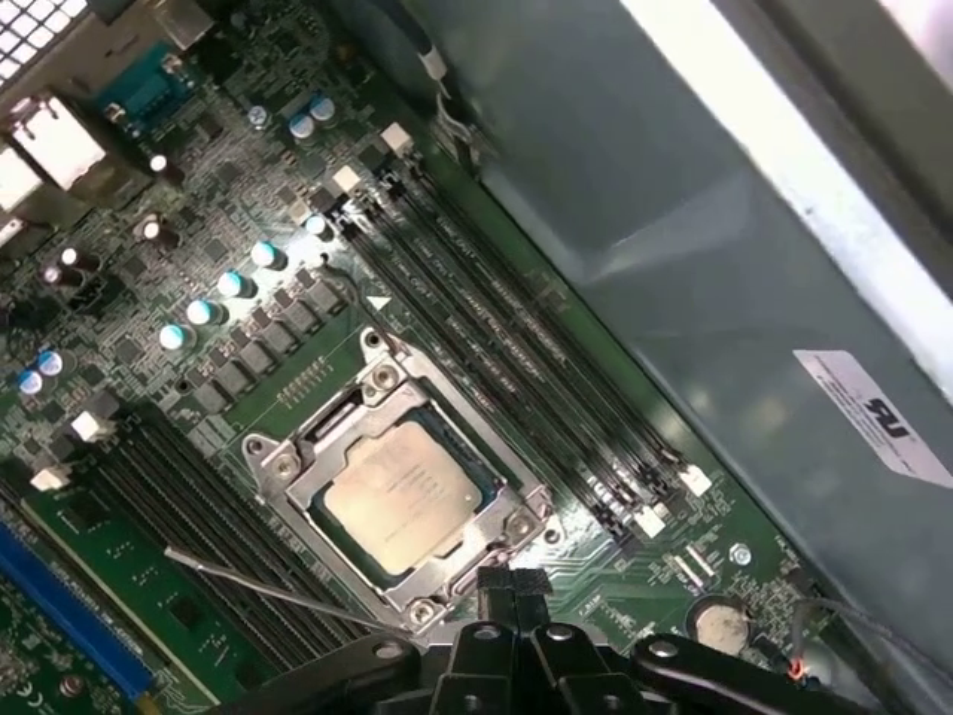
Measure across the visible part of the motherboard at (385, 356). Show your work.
Actual size ≈ 20.1 cm
Opposite edges: (363, 57), (406, 629)
Size in the image = √((406 - 363)² + (629 - 57)²) = 574 px
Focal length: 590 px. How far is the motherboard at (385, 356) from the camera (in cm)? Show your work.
Distance = focal length · actual size / size in the image = 590 · 20.1 / 574 = 20.7 cm
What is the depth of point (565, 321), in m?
0.209
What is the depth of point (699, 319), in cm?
13.7
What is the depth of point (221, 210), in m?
0.204
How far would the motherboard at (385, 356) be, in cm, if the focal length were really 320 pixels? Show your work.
Distance = focal length · actual size / size in the image = 320 · 20.1 / 574 = 11.2 cm
